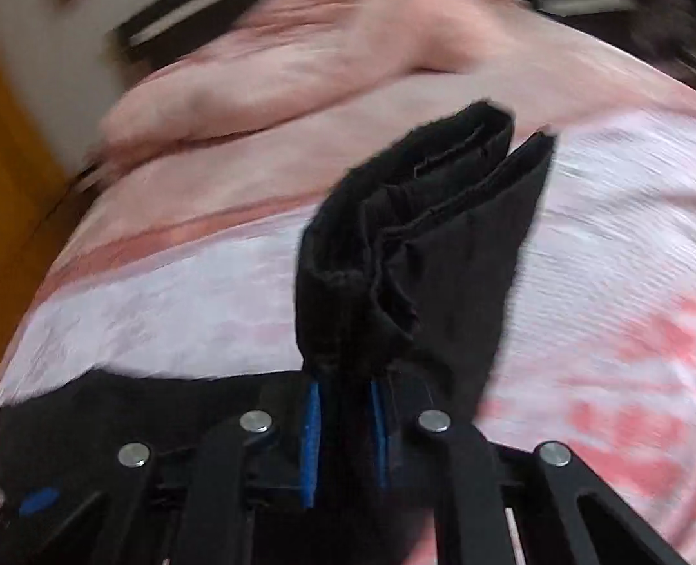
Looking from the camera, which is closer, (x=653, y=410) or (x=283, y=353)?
(x=653, y=410)

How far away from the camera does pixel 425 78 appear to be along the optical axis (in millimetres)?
842

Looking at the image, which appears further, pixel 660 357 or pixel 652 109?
pixel 652 109

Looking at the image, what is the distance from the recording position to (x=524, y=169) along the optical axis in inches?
4.96

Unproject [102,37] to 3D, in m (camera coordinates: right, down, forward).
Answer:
(-1.287, -1.249, 1.485)

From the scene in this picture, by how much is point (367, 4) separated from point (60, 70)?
6.146ft

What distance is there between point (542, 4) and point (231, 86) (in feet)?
4.310

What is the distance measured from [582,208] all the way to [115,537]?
0.489 metres

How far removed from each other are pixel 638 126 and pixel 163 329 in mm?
777

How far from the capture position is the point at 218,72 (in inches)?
37.02

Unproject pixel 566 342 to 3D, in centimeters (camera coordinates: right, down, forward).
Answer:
(19.3, 5.6, 31.3)

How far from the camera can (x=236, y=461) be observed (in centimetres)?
6.6

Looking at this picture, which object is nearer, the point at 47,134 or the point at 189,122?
the point at 189,122

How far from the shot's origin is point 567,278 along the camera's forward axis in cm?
35.3

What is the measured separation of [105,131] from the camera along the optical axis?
43.55 inches

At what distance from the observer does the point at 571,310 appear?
0.330 m

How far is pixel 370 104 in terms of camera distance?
2.719ft

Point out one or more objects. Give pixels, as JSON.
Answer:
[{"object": "stacked leg cuffs", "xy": [424, 239]}]
